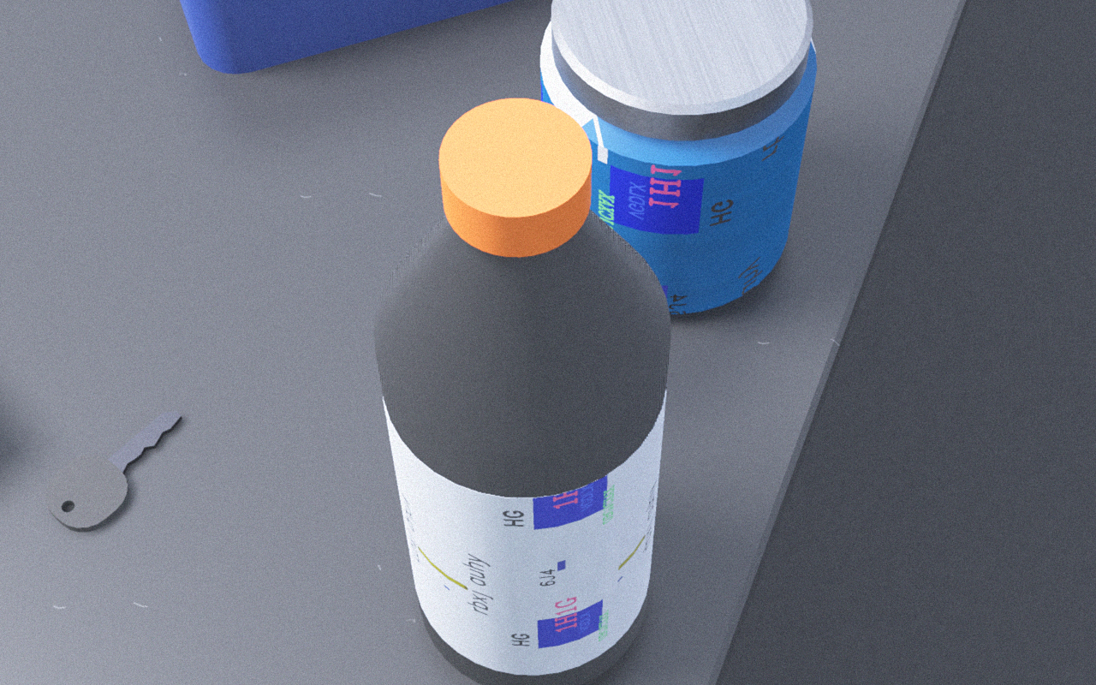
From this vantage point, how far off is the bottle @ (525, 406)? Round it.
approximately 37 cm
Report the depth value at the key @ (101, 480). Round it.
approximately 52 cm
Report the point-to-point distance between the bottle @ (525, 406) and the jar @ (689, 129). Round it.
approximately 14 cm
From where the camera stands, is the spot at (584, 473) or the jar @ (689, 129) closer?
the spot at (584, 473)
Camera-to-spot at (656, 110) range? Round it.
approximately 47 cm
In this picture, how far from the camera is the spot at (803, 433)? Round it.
approximately 53 cm
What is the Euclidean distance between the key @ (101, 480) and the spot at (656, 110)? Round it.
approximately 20 cm
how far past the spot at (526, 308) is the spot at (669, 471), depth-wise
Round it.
approximately 17 cm
